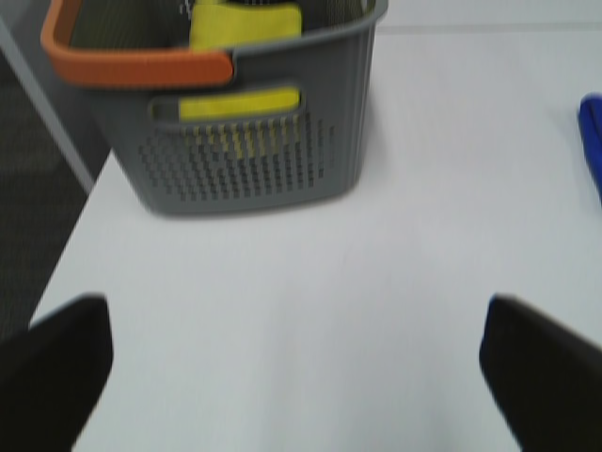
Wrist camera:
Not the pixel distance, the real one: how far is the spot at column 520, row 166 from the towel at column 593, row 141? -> Around 6.7 centimetres.
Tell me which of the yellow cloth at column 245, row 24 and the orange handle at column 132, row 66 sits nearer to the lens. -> the orange handle
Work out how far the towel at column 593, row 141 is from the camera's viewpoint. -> About 43.1 centimetres.
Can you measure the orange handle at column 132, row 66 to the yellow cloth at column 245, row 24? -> I get 25.9 centimetres.
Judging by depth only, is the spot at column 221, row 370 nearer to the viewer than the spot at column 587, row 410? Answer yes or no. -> no
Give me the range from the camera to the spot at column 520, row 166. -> Around 43.9 centimetres.
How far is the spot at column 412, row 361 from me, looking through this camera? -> Looks like 33.4 centimetres.
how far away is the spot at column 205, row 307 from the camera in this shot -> That's 37.8 centimetres.
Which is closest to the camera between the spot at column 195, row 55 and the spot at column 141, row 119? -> It's the spot at column 195, row 55.
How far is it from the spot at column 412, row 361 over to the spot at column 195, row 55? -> Best guess: 25.5 centimetres.
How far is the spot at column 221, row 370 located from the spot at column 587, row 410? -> Close to 29.6 centimetres.
